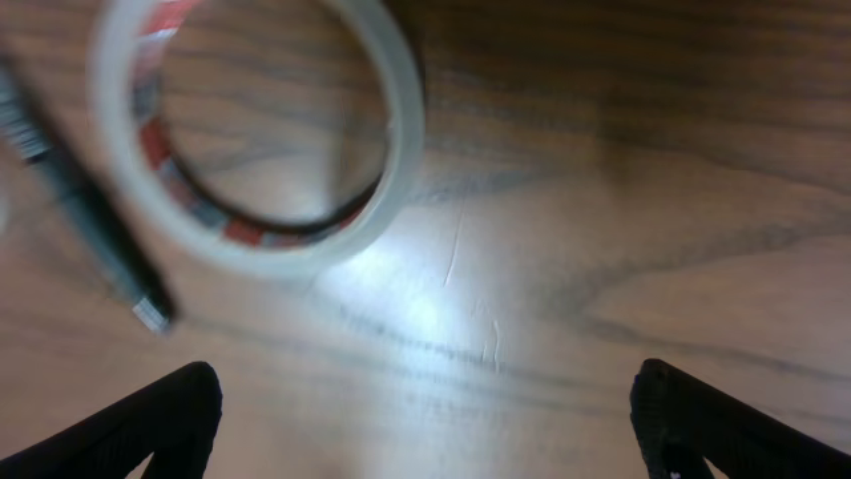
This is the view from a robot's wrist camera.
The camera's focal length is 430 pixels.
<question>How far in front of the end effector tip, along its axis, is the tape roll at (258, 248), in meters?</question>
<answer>0.062</answer>
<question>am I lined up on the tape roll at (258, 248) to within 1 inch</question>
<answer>No.</answer>
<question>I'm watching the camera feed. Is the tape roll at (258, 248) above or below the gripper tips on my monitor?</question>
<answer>Above.</answer>
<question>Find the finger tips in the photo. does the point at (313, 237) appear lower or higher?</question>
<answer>Higher.</answer>
